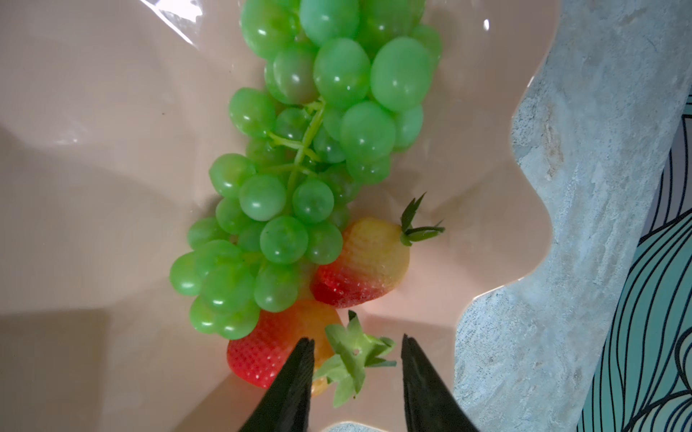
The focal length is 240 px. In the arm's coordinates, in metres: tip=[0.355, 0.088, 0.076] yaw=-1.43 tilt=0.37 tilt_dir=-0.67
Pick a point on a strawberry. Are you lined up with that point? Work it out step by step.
Strawberry: pixel (259, 355)
Going straight down, the gripper lands at: (342, 321)
Gap right in the image: about -0.038 m
Gap up in the image: about -0.011 m
Image right, in the arm's axes = (cos(yaw), sin(yaw)) = (cos(-1.43), sin(-1.43)) = (0.140, -0.990)
Image up, in the arm's axes = (-sin(yaw), cos(yaw)) = (0.990, 0.140)
Move = gap right * image right + gap up * image up = -0.038 * (0.140, -0.990) + (-0.011) * (0.990, 0.140) = (-0.016, 0.036) m
Target = tip + move = (0.355, 0.088) + (-0.016, 0.036) = (0.339, 0.124) m
Distance to move = sqrt((-0.016)^2 + 0.036^2) = 0.039 m
Lined up (within 0.02 m)? 0.039 >= 0.02, so no
